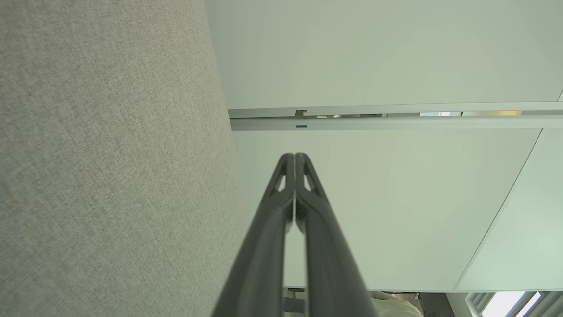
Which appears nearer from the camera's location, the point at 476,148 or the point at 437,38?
the point at 437,38

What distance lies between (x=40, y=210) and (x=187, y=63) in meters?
0.211

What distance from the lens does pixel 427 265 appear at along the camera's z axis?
41.39 inches

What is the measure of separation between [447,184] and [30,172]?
0.995 m

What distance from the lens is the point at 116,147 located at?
18.5 cm

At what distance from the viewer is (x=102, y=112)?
0.171 m

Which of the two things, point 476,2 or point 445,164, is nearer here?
point 476,2

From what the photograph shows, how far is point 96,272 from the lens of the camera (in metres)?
0.170

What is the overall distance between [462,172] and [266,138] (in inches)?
26.44

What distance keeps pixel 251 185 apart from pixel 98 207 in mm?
737

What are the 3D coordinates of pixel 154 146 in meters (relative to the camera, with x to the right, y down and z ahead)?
(-0.120, -0.012, 0.227)

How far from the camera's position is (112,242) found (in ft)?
0.600

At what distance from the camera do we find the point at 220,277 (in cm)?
37.5

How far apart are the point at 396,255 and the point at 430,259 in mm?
154

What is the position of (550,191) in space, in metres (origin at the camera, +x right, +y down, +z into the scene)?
(0.948, 0.118, 0.773)

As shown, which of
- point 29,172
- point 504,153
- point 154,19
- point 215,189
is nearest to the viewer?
point 29,172

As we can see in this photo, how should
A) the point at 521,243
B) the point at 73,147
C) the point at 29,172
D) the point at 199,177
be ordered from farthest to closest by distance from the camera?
the point at 521,243 → the point at 199,177 → the point at 73,147 → the point at 29,172

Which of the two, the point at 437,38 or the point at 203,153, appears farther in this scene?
the point at 437,38

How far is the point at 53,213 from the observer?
141 mm

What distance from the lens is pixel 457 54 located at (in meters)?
0.597

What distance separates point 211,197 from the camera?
13.71 inches

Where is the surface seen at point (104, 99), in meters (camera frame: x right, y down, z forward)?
(-0.129, -0.043, 0.172)

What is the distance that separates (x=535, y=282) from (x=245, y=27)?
1675mm
